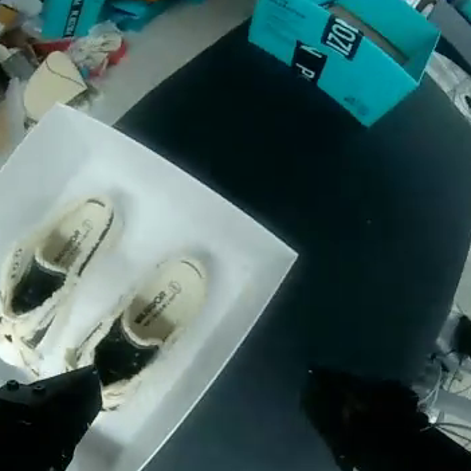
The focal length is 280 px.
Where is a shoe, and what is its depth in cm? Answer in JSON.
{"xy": [149, 321], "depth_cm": 34.1}
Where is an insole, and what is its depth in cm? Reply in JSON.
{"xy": [169, 301], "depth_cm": 34.3}
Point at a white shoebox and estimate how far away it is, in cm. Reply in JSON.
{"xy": [71, 157], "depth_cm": 32.6}
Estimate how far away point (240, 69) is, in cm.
40.2
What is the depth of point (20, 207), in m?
0.29
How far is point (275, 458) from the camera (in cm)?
36.7
